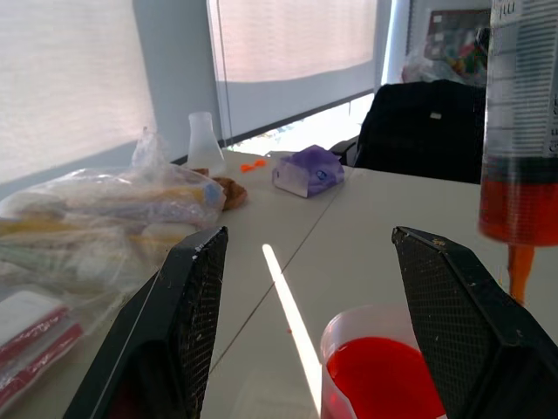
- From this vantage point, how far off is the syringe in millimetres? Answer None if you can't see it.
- 146mm
